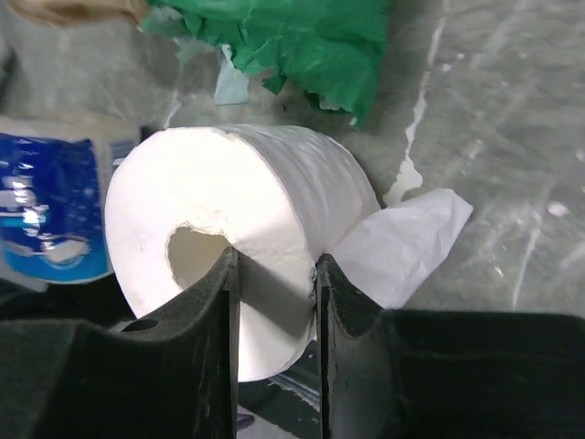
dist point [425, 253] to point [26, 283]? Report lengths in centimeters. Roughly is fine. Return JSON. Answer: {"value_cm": 29}
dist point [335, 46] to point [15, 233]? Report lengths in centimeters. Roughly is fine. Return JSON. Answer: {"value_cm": 25}
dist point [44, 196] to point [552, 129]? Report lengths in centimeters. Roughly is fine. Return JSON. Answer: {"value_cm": 31}
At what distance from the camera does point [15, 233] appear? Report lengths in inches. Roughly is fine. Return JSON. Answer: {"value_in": 10}
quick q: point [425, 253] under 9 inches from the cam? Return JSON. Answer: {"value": true}
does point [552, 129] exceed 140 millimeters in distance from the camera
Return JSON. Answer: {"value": true}
